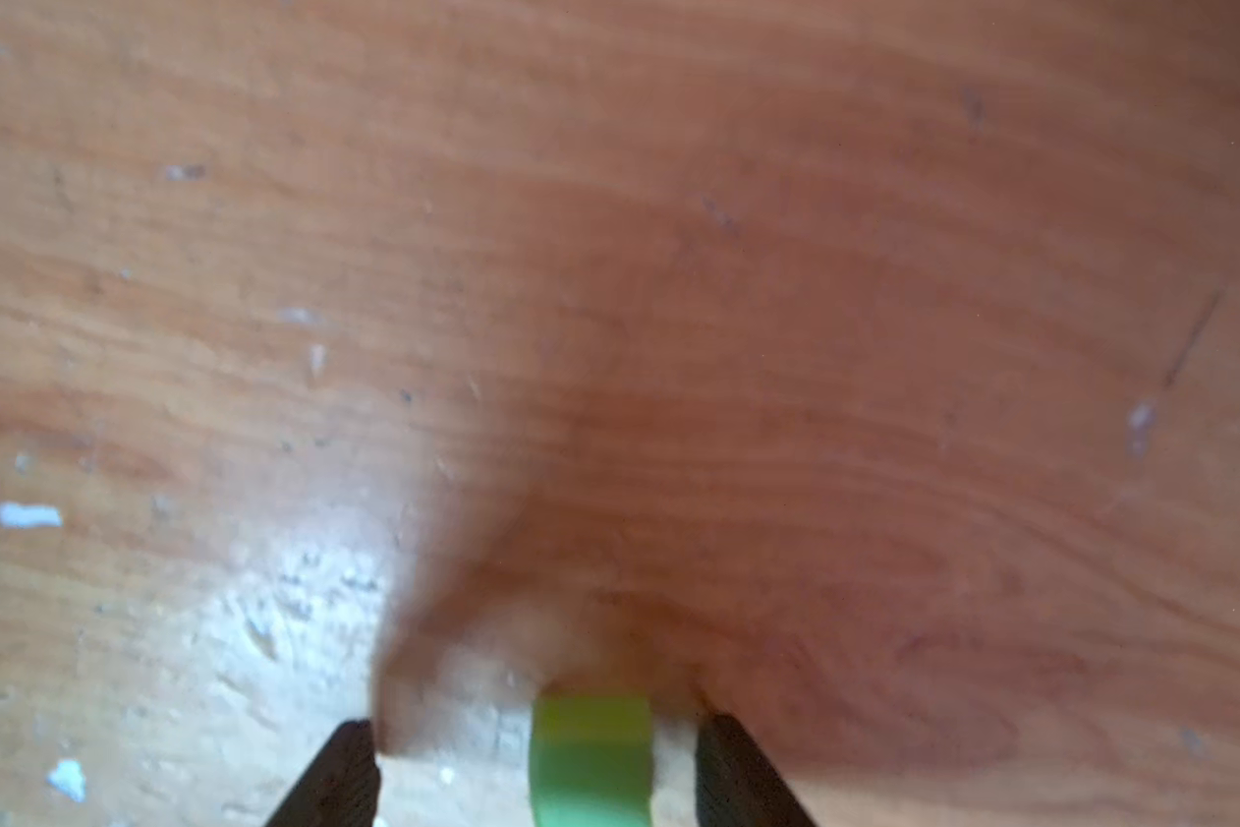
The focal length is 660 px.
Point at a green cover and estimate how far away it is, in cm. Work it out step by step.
Location: (589, 759)
Endpoints: (529, 774), (652, 774)
Span in pixels = 652 - 529 = 123 px
Actual span: about 1.7 cm
Depth = focal length * actual span / span in pixels = 660 * 1.7 / 123 = 9.1 cm
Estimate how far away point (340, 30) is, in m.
0.079
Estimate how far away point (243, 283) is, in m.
0.087
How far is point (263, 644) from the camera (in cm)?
9.9
